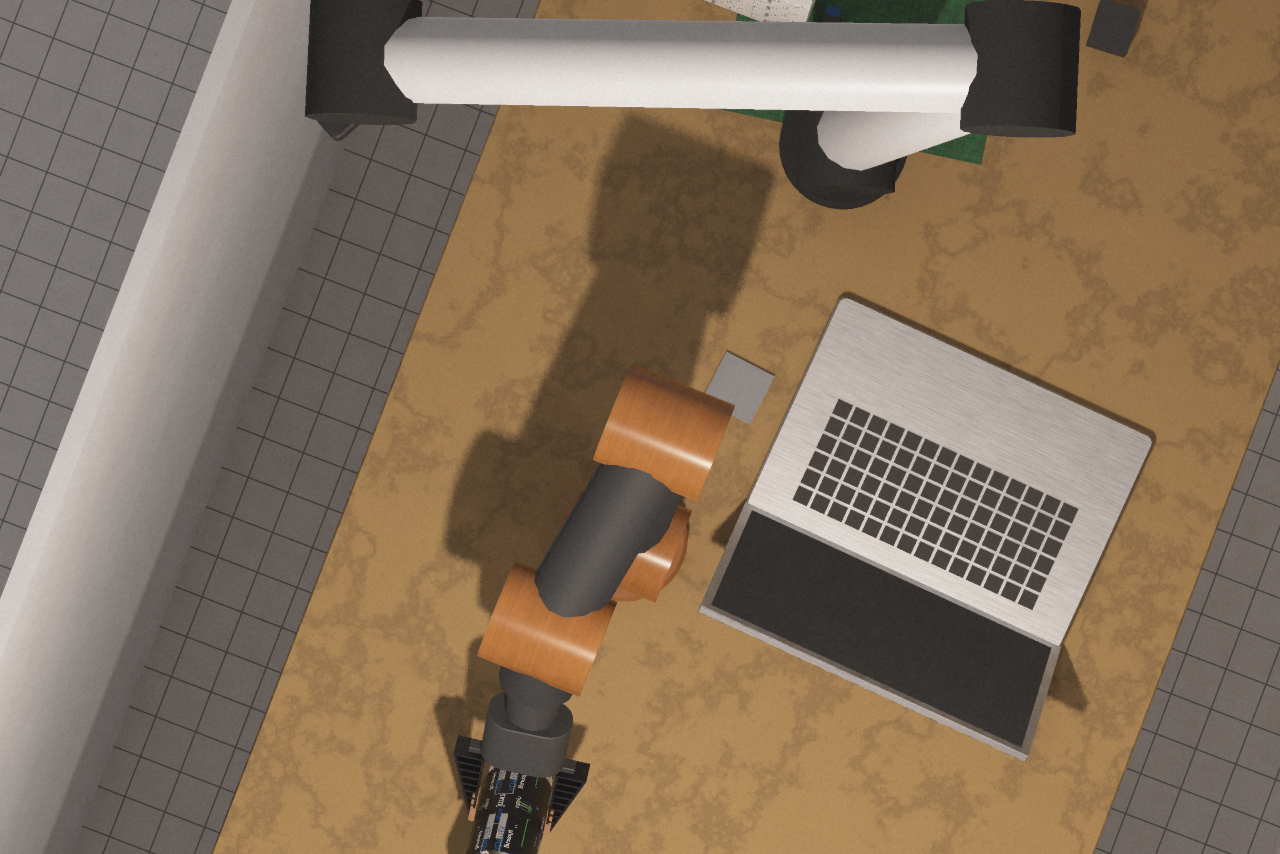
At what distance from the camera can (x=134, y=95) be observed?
573.6 centimetres

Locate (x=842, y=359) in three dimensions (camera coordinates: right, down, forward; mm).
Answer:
(202, -67, 4787)

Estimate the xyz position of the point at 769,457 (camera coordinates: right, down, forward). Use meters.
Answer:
(0.129, 0.030, 4.784)

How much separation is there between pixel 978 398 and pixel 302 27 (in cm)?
77.4

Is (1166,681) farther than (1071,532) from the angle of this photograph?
Yes

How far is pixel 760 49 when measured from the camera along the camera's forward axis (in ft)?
13.35

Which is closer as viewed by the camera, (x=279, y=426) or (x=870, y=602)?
(x=870, y=602)

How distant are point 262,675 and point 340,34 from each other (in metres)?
1.70

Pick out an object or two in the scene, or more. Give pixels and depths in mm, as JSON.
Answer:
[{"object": "laptop", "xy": [927, 526], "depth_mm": 4780}, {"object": "block", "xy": [1113, 28], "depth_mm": 4775}]

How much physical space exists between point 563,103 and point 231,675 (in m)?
1.72

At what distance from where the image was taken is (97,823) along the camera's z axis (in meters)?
5.71

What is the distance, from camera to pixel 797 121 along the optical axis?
477.1 centimetres

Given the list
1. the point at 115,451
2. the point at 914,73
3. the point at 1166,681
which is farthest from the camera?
the point at 1166,681

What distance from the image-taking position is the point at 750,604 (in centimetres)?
463.2

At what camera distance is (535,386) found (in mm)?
4798

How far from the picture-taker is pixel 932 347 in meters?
4.79

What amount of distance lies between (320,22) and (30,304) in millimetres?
1637

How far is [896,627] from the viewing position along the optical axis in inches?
184.81
